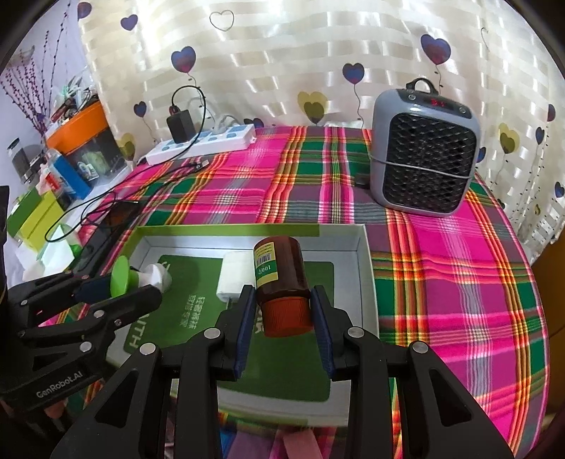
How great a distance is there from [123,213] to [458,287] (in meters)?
0.45

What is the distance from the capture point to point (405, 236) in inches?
7.61

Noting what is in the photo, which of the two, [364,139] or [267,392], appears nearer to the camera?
[267,392]

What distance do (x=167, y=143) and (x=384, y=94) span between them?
17.92 inches

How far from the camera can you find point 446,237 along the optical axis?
186 millimetres

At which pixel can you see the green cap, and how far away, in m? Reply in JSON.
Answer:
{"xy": [119, 277], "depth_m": 0.116}

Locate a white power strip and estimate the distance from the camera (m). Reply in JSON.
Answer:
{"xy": [201, 141], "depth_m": 0.377}

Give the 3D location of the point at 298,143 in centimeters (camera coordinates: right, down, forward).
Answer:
(3.1, -16.7, 36.2)

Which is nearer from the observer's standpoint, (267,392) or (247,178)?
(267,392)

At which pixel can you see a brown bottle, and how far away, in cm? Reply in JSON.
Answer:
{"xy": [281, 268], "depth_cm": 11.6}

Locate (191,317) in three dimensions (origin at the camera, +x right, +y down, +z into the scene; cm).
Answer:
(-7.7, 7.0, 16.7)

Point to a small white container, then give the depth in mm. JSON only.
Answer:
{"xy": [157, 279], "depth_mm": 177}

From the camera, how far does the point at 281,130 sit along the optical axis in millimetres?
414

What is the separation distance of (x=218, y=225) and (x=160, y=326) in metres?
0.11

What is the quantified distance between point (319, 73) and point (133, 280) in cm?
42.7

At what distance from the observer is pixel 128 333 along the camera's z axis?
15.7 cm

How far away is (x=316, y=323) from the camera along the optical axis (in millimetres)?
95

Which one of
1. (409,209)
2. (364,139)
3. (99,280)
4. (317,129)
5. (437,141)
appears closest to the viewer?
(99,280)

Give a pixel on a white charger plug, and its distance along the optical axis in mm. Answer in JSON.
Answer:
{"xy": [231, 275], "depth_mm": 169}

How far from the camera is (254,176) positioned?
30.3 cm

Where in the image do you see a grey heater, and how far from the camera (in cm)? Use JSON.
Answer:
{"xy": [424, 155], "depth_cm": 15.8}

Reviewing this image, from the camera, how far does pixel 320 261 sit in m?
0.19

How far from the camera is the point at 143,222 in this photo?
0.27m
